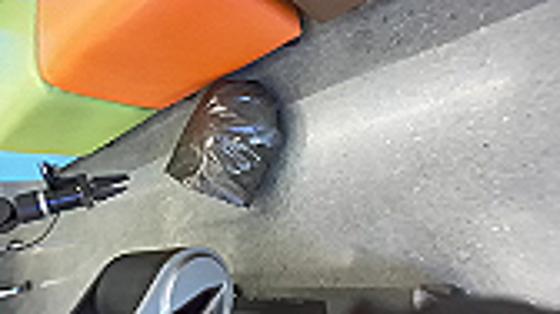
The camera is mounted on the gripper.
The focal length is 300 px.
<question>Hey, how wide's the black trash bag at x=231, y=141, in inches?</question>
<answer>9.2 inches</answer>
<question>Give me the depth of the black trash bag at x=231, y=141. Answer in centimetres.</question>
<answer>72.2 centimetres</answer>
